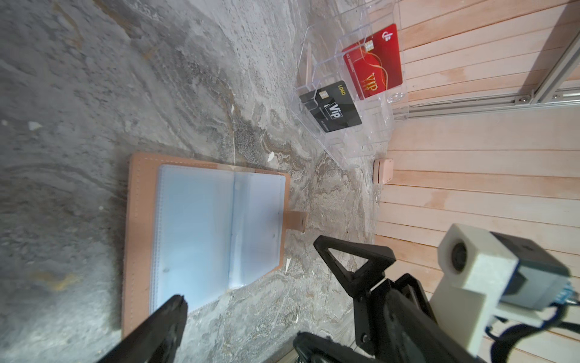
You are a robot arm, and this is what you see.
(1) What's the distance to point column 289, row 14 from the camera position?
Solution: 21.6 cm.
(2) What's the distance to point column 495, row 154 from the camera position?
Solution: 61.6 cm.
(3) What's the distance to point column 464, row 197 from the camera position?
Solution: 63.8 cm.
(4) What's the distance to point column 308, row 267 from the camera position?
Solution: 30.4 cm.
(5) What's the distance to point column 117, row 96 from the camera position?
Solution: 10.8 cm.
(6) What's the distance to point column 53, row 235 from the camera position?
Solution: 9.3 cm.
